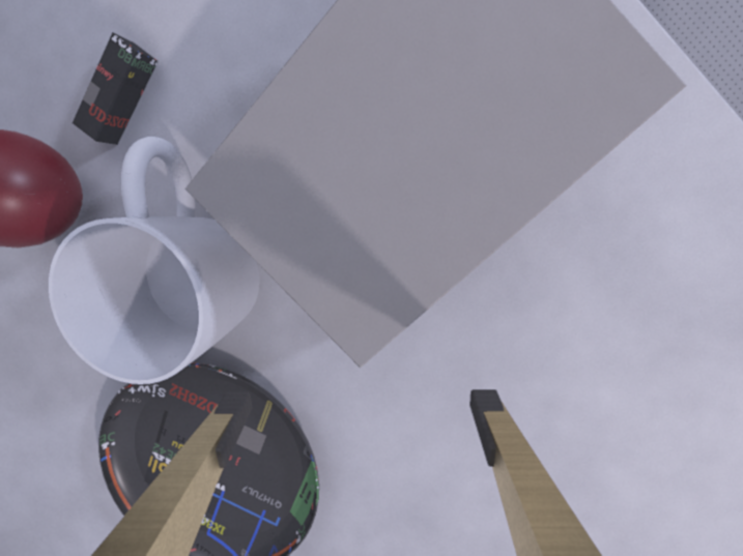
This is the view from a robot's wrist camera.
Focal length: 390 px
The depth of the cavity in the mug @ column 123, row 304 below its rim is 6.1 cm.
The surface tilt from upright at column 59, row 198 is 0 degrees.
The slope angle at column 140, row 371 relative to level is 89 degrees.
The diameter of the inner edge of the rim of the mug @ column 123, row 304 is 7.9 cm.
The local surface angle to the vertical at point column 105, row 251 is 3 degrees.
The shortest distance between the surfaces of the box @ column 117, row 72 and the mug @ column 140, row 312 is 4.6 cm.
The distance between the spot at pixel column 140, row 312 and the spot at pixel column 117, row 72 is 13.8 cm.
